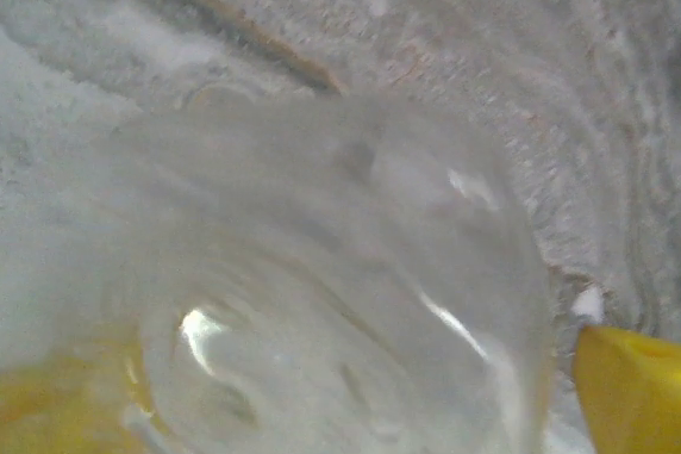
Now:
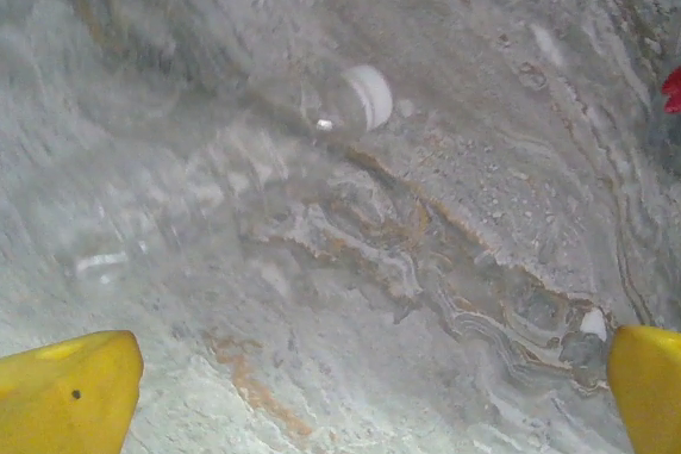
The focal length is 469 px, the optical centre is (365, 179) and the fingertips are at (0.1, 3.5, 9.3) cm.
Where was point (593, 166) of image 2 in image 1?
[613, 108]
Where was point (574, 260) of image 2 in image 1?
[576, 225]
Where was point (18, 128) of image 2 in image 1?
out of view
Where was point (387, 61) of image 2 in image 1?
out of view
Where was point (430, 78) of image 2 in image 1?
out of view
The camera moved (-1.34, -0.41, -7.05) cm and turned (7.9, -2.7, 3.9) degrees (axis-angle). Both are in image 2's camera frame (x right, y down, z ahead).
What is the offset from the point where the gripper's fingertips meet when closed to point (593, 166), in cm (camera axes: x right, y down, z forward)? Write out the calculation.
In image 1: (613, 108)
Lens distortion: small
Corrected for the turn = (613, 108) rotated by (-7.9, 2.7, -3.9) degrees = (635, 155)
Shift in x = 635 - 593 = 42 px
Pixels from centre = 635 - 365 = 270 px
Depth = (focal length × move right - pixels from centre × move ahead) / shift = (469 × (-1.34) - 270 × (-7.05)) / 42 = (-628.46 - (-1903.5)) / 42 = 1275.04 / 42 = 30.4 cm
Right of the camera = (x - centre x) × depth / focal length = (593 - 365) × 30.4 / 469 = 14.8 cm
Down from the camera = (y - centre y) × depth / focal length = (166 - 179) × 30.4 / 469 = -0.8 cm
From the fingertips = (right, down, depth) - fingertips = (14.8, -0.8, 30.4) - (0.1, 3.5, 9.3) = (14.7, -4.3, 21.1) cm
Is that point where the fingertips would close? no
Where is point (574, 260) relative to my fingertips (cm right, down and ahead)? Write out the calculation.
In image 1: (576, 225)
Lens distortion: small
Corrected for the turn = (576, 225) rotated by (-7.9, 2.7, -3.9) degrees = (613, 277)
Shift in x = 613 - 574 = 39 px
Pixels from centre = 613 - 365 = 248 px
Depth = (focal length × move right - pixels from centre × move ahead) / shift = (469 × (-1.34) - 248 × (-7.05)) / 39 = (-628.46 - (-1748.4)) / 39 = 1119.94 / 39 = 28.7 cm
Right of the camera = (x - centre x) × depth / focal length = (574 - 365) × 28.7 / 469 = 12.8 cm
Down from the camera = (y - centre y) × depth / focal length = (260 - 179) × 28.7 / 469 = 5.0 cm
From the fingertips = (right, down, depth) - fingertips = (12.8, 5.0, 28.7) - (0.1, 3.5, 9.3) = (12.7, 1.5, 19.4) cm
Is that point where the fingertips would close? no
